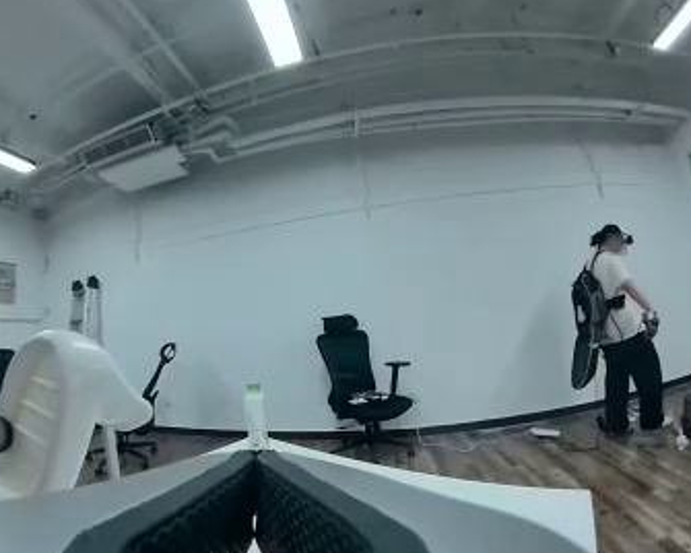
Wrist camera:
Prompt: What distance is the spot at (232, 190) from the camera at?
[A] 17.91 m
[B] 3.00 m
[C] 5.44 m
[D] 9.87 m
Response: B

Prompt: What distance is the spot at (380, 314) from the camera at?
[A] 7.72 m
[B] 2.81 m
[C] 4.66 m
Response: B

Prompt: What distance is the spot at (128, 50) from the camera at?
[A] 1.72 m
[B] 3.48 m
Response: A

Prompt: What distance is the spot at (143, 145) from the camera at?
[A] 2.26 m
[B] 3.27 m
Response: A

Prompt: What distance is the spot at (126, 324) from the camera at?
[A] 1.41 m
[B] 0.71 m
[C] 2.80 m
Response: C

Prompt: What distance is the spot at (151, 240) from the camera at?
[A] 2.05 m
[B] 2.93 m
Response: B

